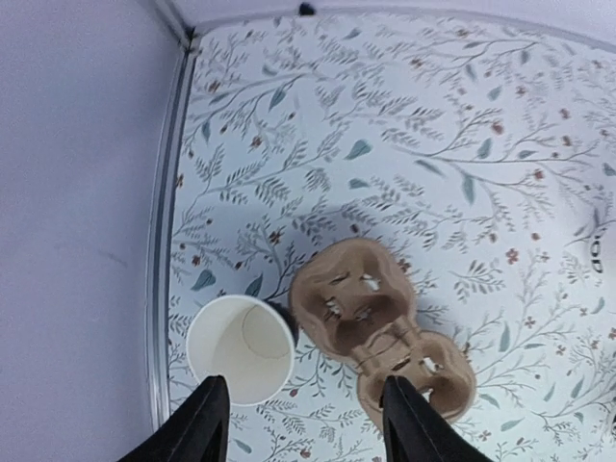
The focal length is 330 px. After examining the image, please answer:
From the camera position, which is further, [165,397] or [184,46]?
[184,46]

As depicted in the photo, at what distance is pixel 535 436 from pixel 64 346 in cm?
54.3

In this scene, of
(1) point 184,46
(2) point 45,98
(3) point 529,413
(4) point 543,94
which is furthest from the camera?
(1) point 184,46

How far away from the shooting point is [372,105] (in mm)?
358

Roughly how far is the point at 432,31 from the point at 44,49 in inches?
17.83

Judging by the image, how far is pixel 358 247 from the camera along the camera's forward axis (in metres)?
0.29

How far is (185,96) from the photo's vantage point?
403mm

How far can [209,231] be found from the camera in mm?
364

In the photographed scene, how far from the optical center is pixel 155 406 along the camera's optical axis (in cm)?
34.9

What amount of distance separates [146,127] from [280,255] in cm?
26.0

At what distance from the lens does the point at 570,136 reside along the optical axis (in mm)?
316

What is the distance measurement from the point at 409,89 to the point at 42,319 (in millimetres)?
467

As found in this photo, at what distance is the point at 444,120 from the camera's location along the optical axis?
13.50 inches

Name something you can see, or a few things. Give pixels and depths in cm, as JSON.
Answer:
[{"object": "pulp carrier", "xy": [381, 332], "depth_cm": 28.3}, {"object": "black cup", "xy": [240, 348], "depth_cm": 31.9}]

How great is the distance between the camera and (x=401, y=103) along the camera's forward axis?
35.3 centimetres

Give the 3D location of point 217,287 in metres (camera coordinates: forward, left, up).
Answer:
(0.354, 0.099, -0.068)

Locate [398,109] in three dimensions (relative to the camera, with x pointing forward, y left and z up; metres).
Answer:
(0.352, -0.108, 0.135)
